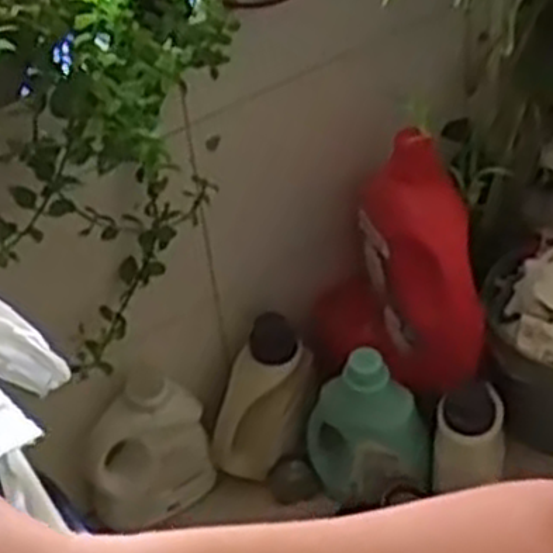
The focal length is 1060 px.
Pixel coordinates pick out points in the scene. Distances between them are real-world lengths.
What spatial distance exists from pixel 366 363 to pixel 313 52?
437mm

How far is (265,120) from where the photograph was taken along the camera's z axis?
1357 millimetres

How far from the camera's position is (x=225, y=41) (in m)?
1.197

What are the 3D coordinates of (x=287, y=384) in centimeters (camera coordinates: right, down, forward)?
(1.6, 16.3, 160.4)

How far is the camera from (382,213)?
148.1 cm

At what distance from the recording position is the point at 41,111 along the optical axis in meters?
1.109

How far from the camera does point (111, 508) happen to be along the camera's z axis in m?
1.583

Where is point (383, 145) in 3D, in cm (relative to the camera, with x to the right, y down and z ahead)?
(14.2, -17.4, 140.0)

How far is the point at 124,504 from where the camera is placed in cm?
158.4

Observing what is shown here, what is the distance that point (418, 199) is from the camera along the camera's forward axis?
4.589ft

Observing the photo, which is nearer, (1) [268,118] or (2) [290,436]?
(1) [268,118]

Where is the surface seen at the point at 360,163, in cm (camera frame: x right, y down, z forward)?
(11.5, -15.4, 144.3)

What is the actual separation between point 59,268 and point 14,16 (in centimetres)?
40.3

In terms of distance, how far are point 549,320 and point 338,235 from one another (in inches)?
12.74

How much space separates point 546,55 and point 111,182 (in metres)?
0.645

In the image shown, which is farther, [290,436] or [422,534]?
[290,436]

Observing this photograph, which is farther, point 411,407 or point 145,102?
point 411,407

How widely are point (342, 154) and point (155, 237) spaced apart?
28.7cm

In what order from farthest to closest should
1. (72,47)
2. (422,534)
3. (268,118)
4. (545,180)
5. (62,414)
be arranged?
(545,180) → (62,414) → (268,118) → (72,47) → (422,534)

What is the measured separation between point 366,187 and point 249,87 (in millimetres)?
261

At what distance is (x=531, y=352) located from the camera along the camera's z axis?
1.554m

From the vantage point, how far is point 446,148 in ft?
5.557

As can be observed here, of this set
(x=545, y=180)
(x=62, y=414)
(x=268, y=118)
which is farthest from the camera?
(x=545, y=180)
